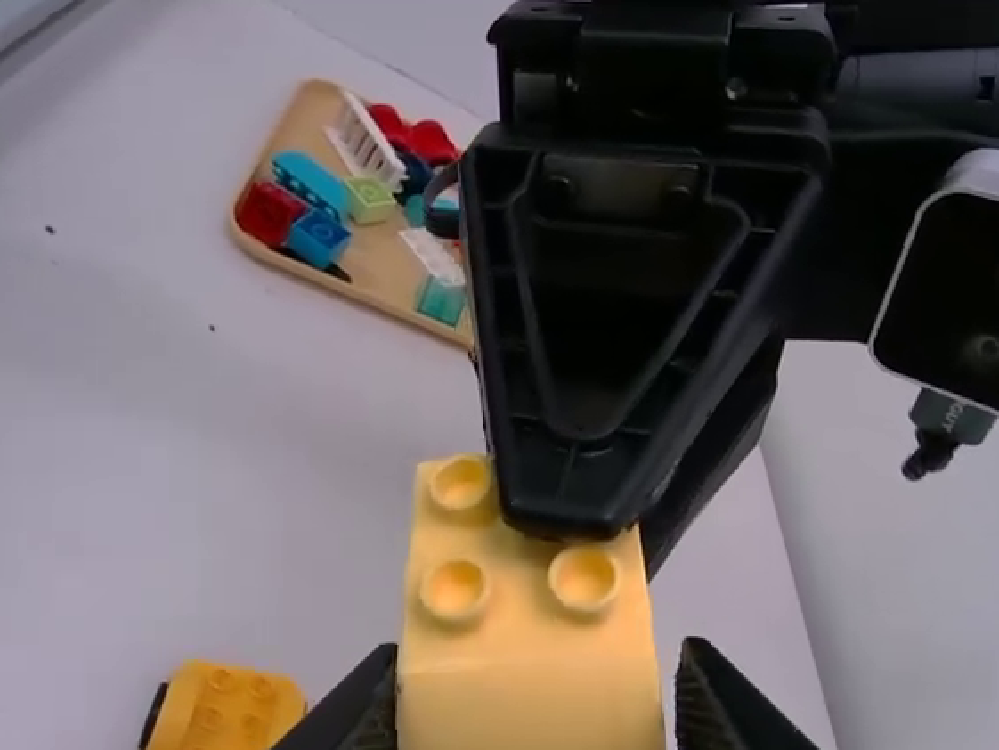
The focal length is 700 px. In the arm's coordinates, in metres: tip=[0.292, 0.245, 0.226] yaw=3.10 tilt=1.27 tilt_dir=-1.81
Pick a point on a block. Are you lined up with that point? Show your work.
Block: pixel (529, 701)
Spot straight below the gripper: (546, 680)
Gap right in the picture ≈ -0.007 m
Gap up in the picture ≈ -0.006 m
Picture right, in the arm's axes = (cos(yaw), sin(yaw)) = (cos(3.10), sin(3.10)) = (-0.999, 0.042)
Picture up, in the arm's axes = (-sin(yaw), cos(yaw)) = (-0.042, -0.999)
Move = gap right * picture right + gap up * picture up = -0.007 * (-0.999, 0.042) + (-0.006) * (-0.042, -0.999) = (0.007, 0.006) m
New position = tip + move = (0.292, 0.245) + (0.007, 0.006) = (0.299, 0.251) m
Distance to move = sqrt(0.007^2 + 0.006^2) = 0.009 m
Lined up (within 0.02 m)? 0.009 < 0.02, so yes
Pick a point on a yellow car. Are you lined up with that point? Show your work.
Yellow car: pixel (216, 718)
Spot straight below the gripper: (546, 680)
Gap right in the picture ≈ -0.014 m
Gap up in the picture ≈ 0.069 m (measured parallel to the ground, though from here the point appears below the landing spot)
Picture right, in the arm's axes = (cos(yaw), sin(yaw)) = (cos(3.10), sin(3.10)) = (-0.999, 0.042)
Picture up, in the arm's axes = (-sin(yaw), cos(yaw)) = (-0.042, -0.999)
Move = gap right * picture right + gap up * picture up = -0.014 * (-0.999, 0.042) + 0.069 * (-0.042, -0.999) = (0.011, -0.070) m
New position = tip + move = (0.292, 0.245) + (0.011, -0.070) = (0.303, 0.175) m
Distance to move = sqrt(0.011^2 + (-0.070)^2) = 0.071 m
Lined up (within 0.02 m)? 0.071 >= 0.02, so no
